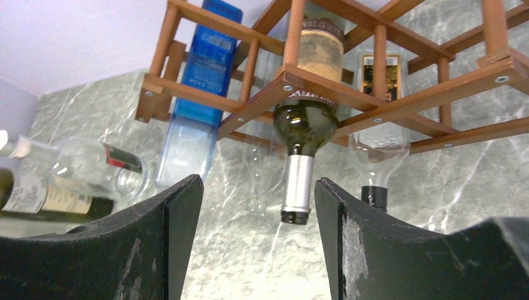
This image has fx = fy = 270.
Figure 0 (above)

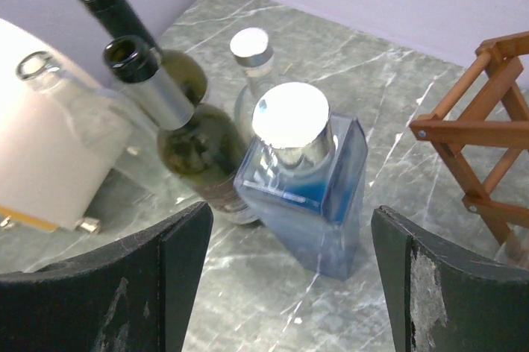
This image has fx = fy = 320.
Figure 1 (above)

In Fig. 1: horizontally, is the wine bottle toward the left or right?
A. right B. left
B
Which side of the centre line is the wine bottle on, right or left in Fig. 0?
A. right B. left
B
